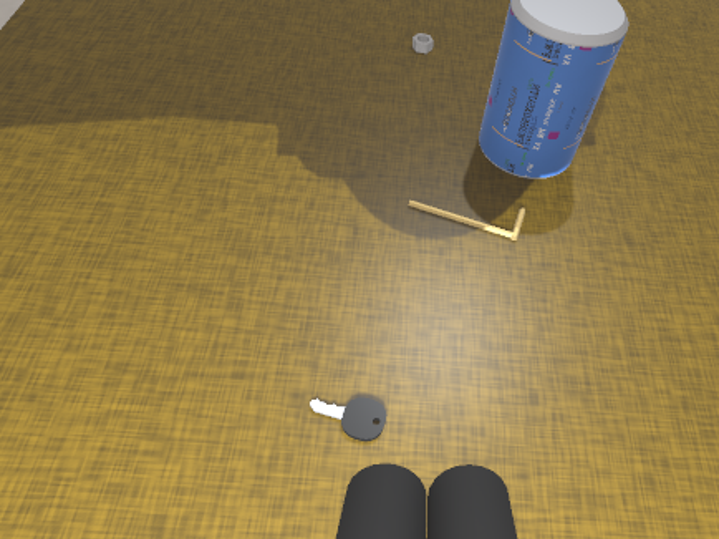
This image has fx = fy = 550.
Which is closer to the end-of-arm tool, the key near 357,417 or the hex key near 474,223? The key
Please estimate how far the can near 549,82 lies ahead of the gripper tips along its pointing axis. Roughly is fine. About 29 cm
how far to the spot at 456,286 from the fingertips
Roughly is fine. About 26 cm
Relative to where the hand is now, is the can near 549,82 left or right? Right
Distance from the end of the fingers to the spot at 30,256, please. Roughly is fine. About 33 cm
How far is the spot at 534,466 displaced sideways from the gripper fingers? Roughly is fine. Right by 5 cm
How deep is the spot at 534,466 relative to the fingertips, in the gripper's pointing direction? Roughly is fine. About 17 cm
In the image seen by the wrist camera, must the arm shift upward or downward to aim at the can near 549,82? Up
